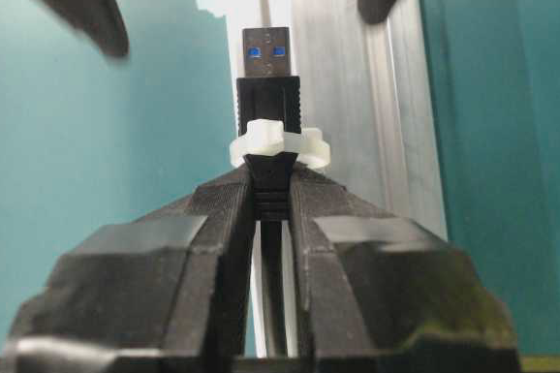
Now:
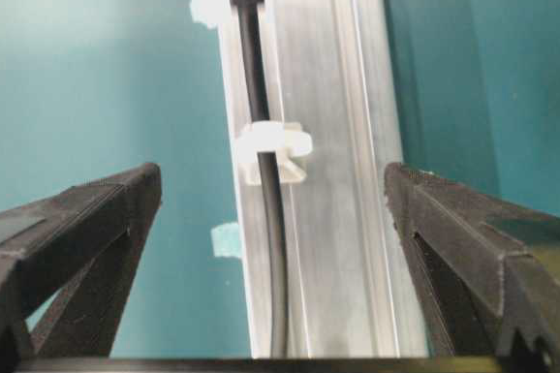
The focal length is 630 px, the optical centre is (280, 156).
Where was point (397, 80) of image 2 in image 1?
[430, 80]
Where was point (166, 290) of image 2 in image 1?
hidden
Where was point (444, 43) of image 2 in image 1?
[484, 37]
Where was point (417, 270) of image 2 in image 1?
on the gripper
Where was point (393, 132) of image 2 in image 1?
[428, 138]
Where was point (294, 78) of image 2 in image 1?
[312, 75]
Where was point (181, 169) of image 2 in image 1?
[183, 178]
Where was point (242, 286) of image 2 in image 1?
[250, 313]
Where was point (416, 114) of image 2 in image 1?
[451, 118]
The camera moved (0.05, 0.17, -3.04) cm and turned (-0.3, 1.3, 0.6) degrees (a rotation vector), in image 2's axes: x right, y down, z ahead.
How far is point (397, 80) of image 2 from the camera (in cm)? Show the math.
Match in image 1: (430, 80)
Lens distortion: small
Corrected for the turn = (430, 80) rotated by (0.3, -1.3, -0.6) degrees = (414, 76)
Shift in x = 414 − 397 = 17 px
Pixels from centre = 414 − 280 = 134 px
Depth = (focal length × move right − pixels from centre × move ahead) ÷ shift = (630 × 0.05 − 134 × (-3.04)) ÷ 17 = (31.5 − (-407.36)) ÷ 17 = 438.86 ÷ 17 = 25.8 cm
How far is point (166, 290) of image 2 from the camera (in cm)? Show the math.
Match in image 1: hidden, so can't triangulate
Depth ≈ 23.9 cm
